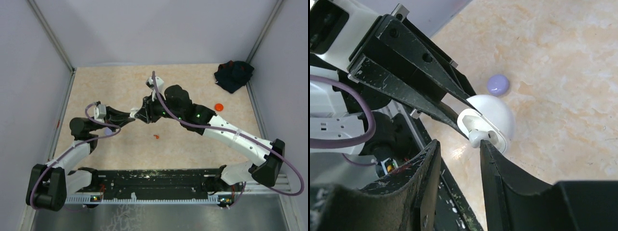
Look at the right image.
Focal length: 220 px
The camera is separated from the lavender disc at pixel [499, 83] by 47.2 centimeters.
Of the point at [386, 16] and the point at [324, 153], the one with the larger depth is the point at [324, 153].
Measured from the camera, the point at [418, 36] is 20.7 centimeters away.
